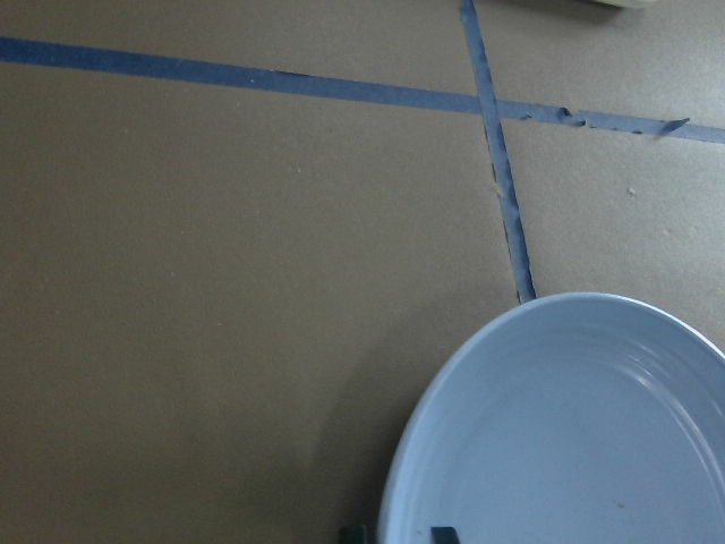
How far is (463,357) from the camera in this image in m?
0.183

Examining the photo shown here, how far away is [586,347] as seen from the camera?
221 mm

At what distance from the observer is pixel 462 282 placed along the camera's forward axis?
22.6cm

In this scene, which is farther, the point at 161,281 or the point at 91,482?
the point at 161,281

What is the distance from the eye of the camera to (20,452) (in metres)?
0.153

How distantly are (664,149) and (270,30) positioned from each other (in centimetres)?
22.4

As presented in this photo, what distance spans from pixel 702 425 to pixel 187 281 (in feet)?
0.752

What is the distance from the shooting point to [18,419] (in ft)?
0.510

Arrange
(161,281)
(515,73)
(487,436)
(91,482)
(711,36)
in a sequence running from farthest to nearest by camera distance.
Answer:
(711,36)
(515,73)
(487,436)
(161,281)
(91,482)

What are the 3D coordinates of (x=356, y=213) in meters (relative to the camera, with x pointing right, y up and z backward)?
(-0.003, 0.025, -0.216)

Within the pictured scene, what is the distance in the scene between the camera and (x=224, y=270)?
0.191 metres

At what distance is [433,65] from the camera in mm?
254

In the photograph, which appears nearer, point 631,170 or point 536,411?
point 536,411

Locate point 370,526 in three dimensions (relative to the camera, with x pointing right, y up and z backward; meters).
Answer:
(0.003, -0.087, -0.182)

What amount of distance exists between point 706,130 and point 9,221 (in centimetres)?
35.9

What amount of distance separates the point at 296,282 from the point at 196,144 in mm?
65

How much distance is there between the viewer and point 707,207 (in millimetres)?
295

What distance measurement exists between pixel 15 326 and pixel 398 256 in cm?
13.6

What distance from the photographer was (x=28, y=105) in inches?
7.20

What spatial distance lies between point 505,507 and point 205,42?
0.217 m

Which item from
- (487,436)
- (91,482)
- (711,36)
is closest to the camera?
(91,482)

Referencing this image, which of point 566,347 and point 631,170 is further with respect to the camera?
point 631,170

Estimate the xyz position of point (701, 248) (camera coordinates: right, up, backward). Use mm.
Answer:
(183, 14, -285)
